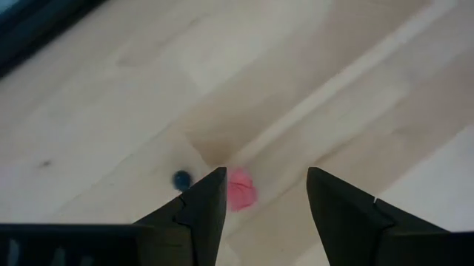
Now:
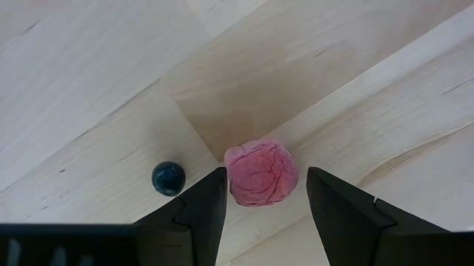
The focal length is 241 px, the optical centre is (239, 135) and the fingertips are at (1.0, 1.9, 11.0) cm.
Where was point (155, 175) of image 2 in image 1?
[175, 178]
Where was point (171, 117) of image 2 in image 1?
[180, 144]
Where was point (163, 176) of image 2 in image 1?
[179, 179]
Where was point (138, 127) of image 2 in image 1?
[160, 151]
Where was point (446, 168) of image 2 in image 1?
[353, 160]
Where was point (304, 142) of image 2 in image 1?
[264, 151]
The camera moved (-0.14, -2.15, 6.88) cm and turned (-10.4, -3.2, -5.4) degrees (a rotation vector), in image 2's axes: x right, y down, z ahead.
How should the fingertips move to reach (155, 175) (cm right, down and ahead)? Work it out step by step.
Match in image 1: (175, 178)
Lens distortion: small
With the camera's turn undone = (175, 178) rotated by (10.4, 3.2, 5.4) degrees = (188, 128)
Disparity in y = 128 - 175 = -47 px
Pixels from centre = 128 - 135 = -7 px
Depth = (focal length * move down - pixels from centre * move ahead) / disparity = (241 * (-2.15) - (-7) * 6.88) / (-47) = (-518.15 - (-48.16)) / (-47) = -469.99 / (-47) = 10.0 cm
Right of the camera = (x - centre x) * depth / focal length = (155 - 239) * 10.0 / 241 = -3.5 cm
Down from the camera = (y - centre y) * depth / focal length = (175 - 135) * 10.0 / 241 = 1.7 cm
Offset = (right, down, depth) - fingertips = (-3.5, 1.7, 10.0) - (1.0, 1.9, 11.0) = (-4.5, -0.2, -1.0) cm
Between the fingers? maybe
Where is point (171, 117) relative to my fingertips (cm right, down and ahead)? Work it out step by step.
Match in image 1: (180, 144)
Lens distortion: small
With the camera's turn undone = (180, 144) rotated by (10.4, 3.2, 5.4) degrees = (195, 95)
Disparity in x = 195 - 171 = 24 px
Pixels from centre = 195 - 239 = -44 px
Depth = (focal length * move right - pixels from centre * move ahead) / disparity = (241 * (-0.14) - (-44) * 6.88) / 24 = (-33.74 - (-302.72)) / 24 = 268.98 / 24 = 11.2 cm
Right of the camera = (x - centre x) * depth / focal length = (171 - 239) * 11.2 / 241 = -3.2 cm
Down from the camera = (y - centre y) * depth / focal length = (117 - 135) * 11.2 / 241 = -0.8 cm
Offset = (right, down, depth) - fingertips = (-3.2, -0.8, 11.2) - (1.0, 1.9, 11.0) = (-4.2, -2.7, 0.2) cm
Between the fingers? no
